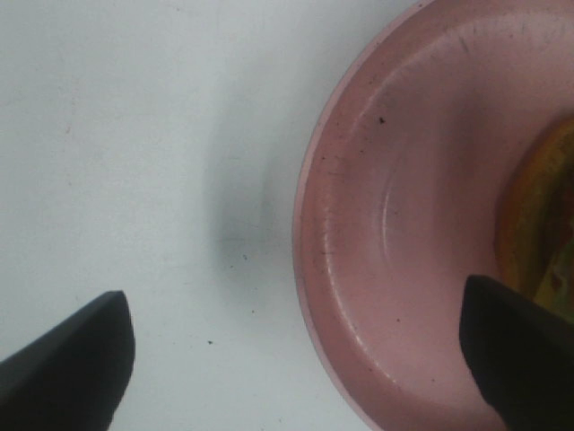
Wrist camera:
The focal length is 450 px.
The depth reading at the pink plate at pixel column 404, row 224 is 0.190 m.
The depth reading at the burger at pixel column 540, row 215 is 0.185 m.
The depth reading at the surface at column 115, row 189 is 0.191 m.
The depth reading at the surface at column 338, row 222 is 0.186 m.
